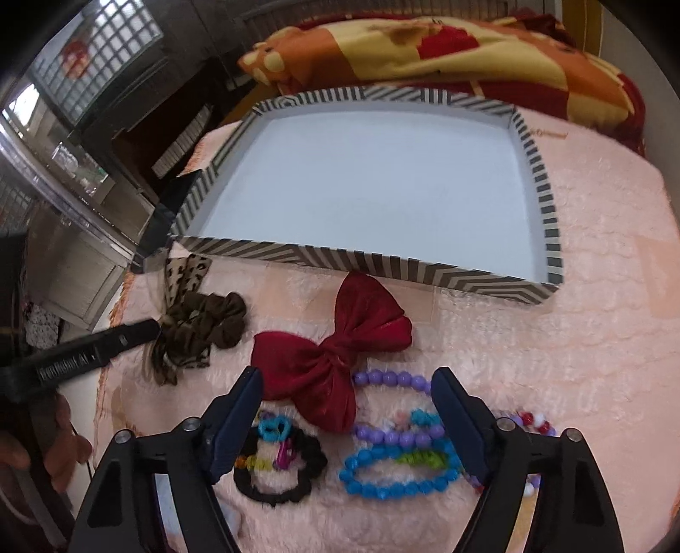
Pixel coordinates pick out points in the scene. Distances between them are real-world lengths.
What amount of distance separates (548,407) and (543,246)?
0.11m

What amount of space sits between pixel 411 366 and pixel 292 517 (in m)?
0.13

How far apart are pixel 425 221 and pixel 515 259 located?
0.08 metres

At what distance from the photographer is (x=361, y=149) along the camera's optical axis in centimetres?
23.9

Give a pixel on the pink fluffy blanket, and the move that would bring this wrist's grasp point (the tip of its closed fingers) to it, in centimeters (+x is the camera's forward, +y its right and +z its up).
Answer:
[552,340], offset (0.9, 14.6, 0.9)

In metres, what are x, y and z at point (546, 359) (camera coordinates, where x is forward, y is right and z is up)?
(0.136, 0.139, -0.040)

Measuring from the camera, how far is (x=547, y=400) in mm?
125

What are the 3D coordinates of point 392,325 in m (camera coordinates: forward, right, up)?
(0.151, 0.029, -0.014)

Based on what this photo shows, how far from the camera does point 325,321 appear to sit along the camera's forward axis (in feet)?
0.59

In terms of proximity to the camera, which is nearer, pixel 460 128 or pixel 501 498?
pixel 501 498

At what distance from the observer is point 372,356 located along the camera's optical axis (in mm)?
164

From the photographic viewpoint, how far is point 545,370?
13.3 cm

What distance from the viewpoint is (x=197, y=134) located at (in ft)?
1.44

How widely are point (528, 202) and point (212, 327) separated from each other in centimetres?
27.8

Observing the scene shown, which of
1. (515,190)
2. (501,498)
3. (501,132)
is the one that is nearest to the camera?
(501,498)

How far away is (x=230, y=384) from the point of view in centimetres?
17.8

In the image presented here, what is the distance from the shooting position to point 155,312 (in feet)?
0.73

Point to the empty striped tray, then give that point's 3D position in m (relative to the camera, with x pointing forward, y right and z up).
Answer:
(322,255), at (0.173, -0.013, 0.030)

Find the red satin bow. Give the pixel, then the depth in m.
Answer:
[332,362], 0.152 m

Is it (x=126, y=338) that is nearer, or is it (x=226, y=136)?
(x=126, y=338)
